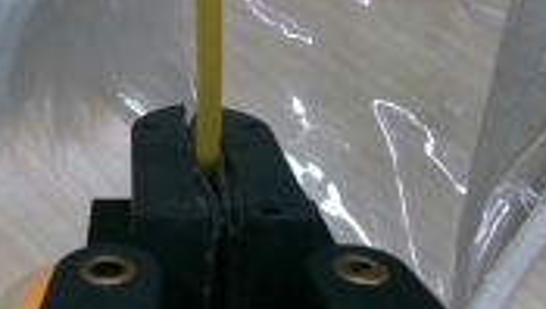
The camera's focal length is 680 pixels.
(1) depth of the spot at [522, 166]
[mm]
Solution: It's 335mm away.
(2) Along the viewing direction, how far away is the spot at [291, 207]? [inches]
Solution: Its depth is about 3.2in.
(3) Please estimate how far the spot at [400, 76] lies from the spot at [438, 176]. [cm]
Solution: It's about 5.6cm.
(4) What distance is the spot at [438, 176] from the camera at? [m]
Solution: 0.333m.
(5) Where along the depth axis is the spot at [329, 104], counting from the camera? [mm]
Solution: That's 337mm.
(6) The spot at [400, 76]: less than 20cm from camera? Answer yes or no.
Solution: No
